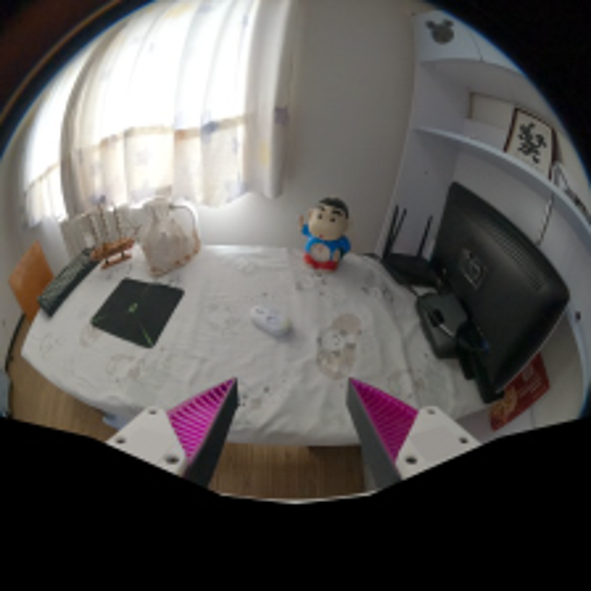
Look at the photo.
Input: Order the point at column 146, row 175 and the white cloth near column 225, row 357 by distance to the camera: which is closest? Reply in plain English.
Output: Closer: the white cloth near column 225, row 357
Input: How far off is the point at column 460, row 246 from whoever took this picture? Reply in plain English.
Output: I'd estimate 49.0 cm.
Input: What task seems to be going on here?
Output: Reaching toward items on a table
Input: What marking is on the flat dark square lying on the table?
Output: It has thin green lines and a small green mark on it.
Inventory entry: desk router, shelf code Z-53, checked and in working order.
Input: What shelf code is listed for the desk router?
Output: The desk router's shelf code is Z-53.
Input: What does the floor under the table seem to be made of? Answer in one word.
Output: Wood
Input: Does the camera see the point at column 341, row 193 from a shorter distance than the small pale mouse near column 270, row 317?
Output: No.
